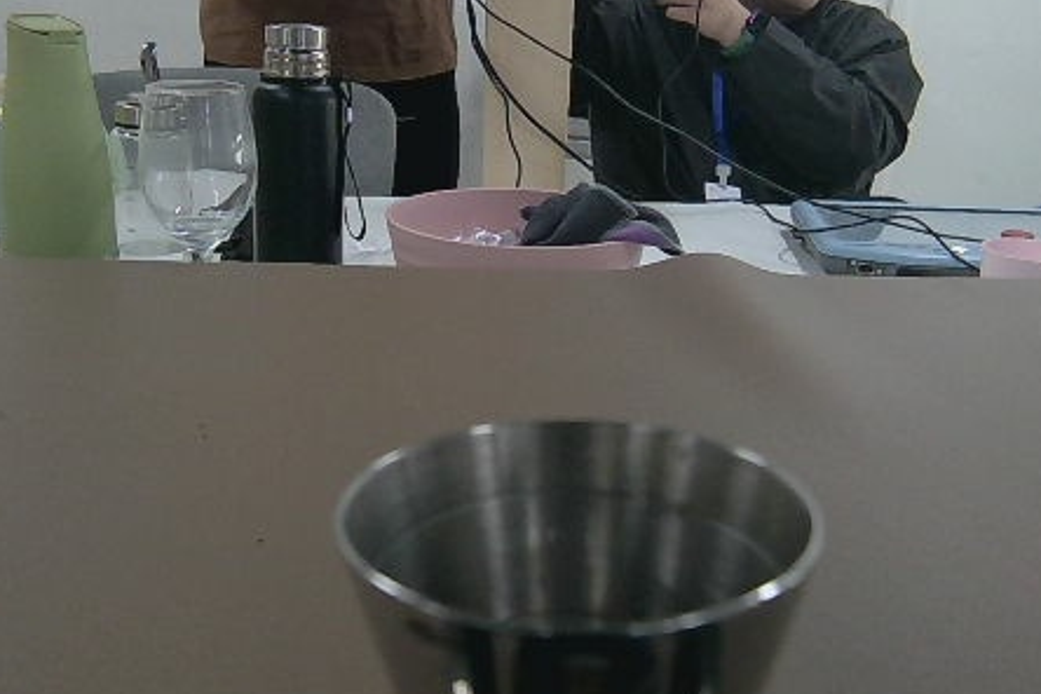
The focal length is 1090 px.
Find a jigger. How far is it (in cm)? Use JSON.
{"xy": [577, 584], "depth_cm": 14.3}
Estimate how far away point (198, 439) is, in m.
0.406
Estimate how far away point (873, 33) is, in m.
1.486
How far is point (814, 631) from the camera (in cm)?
30.2
